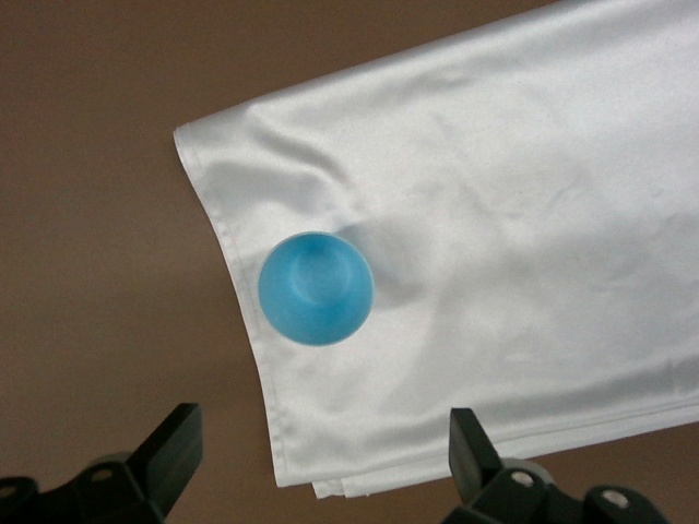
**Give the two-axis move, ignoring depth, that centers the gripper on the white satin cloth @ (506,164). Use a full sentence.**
Aligning the claw with the white satin cloth in the end effector's frame takes 13.2 cm right and 12.8 cm up.

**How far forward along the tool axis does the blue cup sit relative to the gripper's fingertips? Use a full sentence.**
The blue cup lies ahead of the gripper tips, along the gripper axis, by 10.8 cm.

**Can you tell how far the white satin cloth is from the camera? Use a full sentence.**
From the viewpoint of this photo, the white satin cloth is 33.7 cm away.

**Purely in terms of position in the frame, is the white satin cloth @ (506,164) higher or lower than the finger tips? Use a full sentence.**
The white satin cloth @ (506,164) is higher in the frame.

